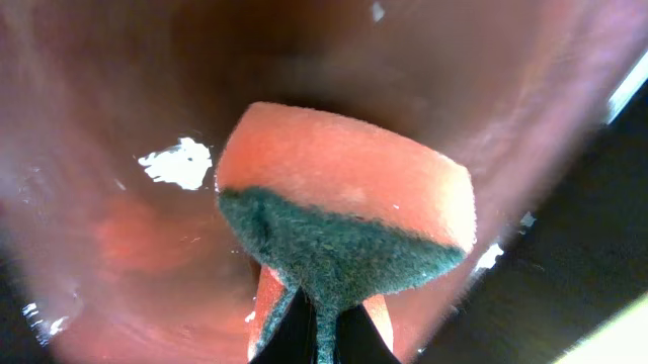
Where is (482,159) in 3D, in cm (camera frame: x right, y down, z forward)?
(4.9, -0.7, 10.3)

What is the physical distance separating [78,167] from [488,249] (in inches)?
5.67

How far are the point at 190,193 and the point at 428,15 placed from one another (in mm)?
85

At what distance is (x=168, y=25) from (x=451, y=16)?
0.220 feet

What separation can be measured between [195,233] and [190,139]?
0.124ft

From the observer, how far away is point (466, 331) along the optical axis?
14.8cm

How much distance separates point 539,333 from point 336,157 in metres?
0.117

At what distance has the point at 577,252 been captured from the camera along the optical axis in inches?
4.21

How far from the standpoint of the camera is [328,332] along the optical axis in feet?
0.249

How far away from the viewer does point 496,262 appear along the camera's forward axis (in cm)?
12.9

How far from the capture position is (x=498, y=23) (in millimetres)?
80

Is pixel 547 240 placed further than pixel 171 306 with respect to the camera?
No

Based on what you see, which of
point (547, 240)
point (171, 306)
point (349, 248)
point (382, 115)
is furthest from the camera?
point (171, 306)

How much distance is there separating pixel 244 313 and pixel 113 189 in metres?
0.077

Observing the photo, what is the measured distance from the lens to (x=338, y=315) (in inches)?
2.87

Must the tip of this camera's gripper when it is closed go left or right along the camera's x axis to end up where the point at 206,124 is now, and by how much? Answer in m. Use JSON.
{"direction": "left", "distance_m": 0.033}

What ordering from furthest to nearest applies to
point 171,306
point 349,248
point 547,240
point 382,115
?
point 171,306 > point 547,240 > point 382,115 > point 349,248

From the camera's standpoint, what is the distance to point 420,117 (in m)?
0.094

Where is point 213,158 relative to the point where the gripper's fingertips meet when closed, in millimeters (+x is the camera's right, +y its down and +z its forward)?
(-33, -41, 3)

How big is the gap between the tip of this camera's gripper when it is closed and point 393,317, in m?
0.073

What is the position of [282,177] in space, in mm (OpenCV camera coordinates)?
(-9, -1, 71)

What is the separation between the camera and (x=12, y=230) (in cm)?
10.9

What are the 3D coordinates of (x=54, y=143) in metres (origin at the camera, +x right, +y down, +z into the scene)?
(-0.077, -0.011, 0.092)

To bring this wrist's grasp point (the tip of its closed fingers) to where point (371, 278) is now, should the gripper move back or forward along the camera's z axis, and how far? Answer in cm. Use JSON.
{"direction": "back", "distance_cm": 2.0}

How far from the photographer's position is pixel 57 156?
9.5 centimetres

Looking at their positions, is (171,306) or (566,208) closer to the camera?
(566,208)

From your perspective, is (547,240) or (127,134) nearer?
(127,134)
